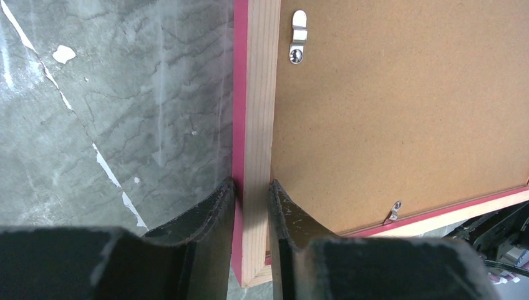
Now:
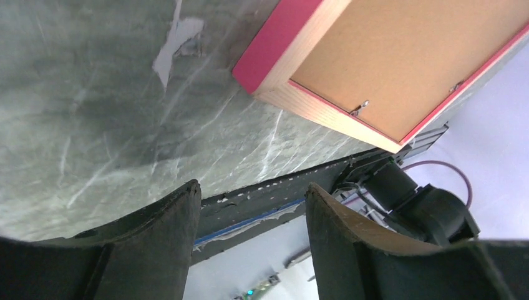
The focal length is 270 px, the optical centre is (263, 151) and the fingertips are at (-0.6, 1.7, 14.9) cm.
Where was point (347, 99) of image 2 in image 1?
[366, 217]
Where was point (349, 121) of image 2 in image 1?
[390, 232]
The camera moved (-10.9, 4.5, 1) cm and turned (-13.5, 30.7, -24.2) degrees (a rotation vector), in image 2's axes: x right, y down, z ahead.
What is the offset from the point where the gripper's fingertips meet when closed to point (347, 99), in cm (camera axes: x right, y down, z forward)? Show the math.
In image 1: (366, 217)
Lens distortion: small
Corrected for the turn = (366, 217) rotated by (13.5, -30.7, 24.2) degrees = (198, 155)
Parallax in x = 198 − 347 = -149 px
Pixels from centre = 198 − 263 = -65 px
Depth = (focal length × move right − pixels from centre × move ahead) / parallax = (270 × (-10.9) − (-65) × 1) / (-149) = (-2943 − (-65)) / (-149) = -2878 / (-149) = 19.3 cm
Right of the camera = (x − centre x) × depth / focal length = (347 − 263) × 19.3 / 270 = 6.0 cm
Down from the camera = (y − centre y) × depth / focal length = (99 − 151) × 19.3 / 270 = -3.7 cm
From the fingertips = (right, down, depth) − fingertips = (6.0, -3.7, 19.3) − (-0.6, 1.7, 14.9) = (6.6, -5.4, 4.4) cm
Between the fingers? no
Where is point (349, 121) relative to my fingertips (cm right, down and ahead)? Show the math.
In image 1: (390, 232)
Lens distortion: small
Corrected for the turn = (390, 232) rotated by (13.5, -30.7, 24.2) degrees = (212, 174)
Parallax in x = 212 − 349 = -137 px
Pixels from centre = 212 − 263 = -51 px
Depth = (focal length × move right − pixels from centre × move ahead) / parallax = (270 × (-10.9) − (-51) × 1) / (-137) = (-2943 − (-51)) / (-137) = -2892 / (-137) = 21.1 cm
Right of the camera = (x − centre x) × depth / focal length = (349 − 263) × 21.1 / 270 = 6.7 cm
Down from the camera = (y − centre y) × depth / focal length = (121 − 151) × 21.1 / 270 = -2.3 cm
From the fingertips = (right, down, depth) − fingertips = (6.7, -2.3, 21.1) − (-0.6, 1.7, 14.9) = (7.3, -4.0, 6.2) cm
Between the fingers? no
